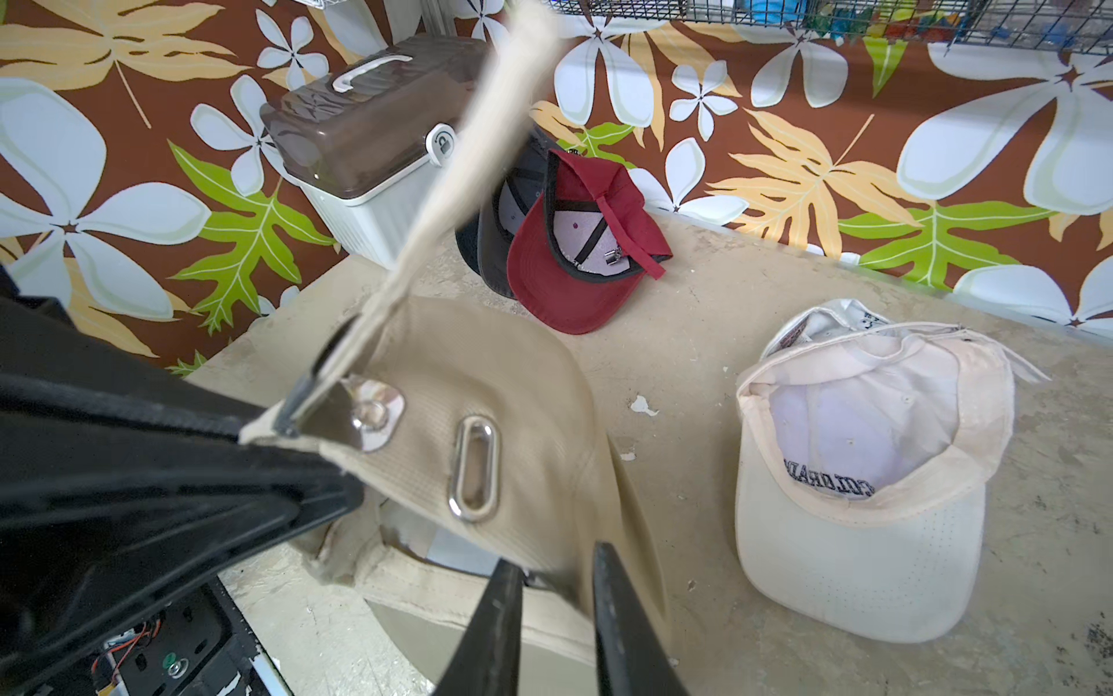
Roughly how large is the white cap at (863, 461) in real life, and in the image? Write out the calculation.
True size ≈ 25.8 cm
Endpoints: (809, 615), (913, 323)
Size in pixels = √((913 − 809)² + (615 − 323)²) = 310 px
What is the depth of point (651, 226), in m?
0.534
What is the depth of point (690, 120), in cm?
57.6
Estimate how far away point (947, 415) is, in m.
0.348
